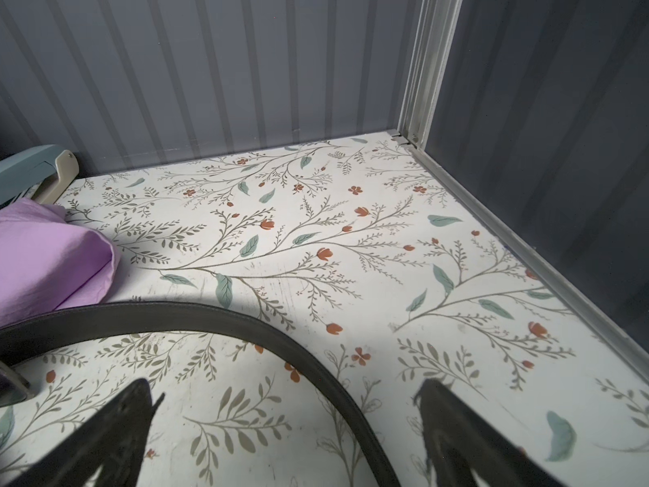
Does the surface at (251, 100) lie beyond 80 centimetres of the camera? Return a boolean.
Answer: False
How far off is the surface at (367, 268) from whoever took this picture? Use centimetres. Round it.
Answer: 25 centimetres.
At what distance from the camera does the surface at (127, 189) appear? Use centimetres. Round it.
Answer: 33 centimetres.
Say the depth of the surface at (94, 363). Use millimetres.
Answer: 183 millimetres.
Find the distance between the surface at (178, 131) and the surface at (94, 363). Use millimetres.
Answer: 335 millimetres.
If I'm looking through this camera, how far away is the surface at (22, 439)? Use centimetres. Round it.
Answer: 15 centimetres.
